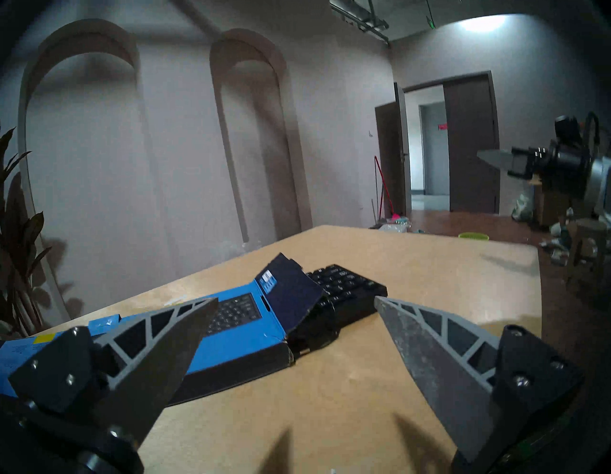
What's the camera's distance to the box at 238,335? roughly 24 cm
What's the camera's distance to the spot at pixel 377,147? roughly 352 cm
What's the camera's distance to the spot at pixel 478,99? roughly 292 cm
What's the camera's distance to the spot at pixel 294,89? roughly 207 cm
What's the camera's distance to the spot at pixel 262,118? roughly 208 cm
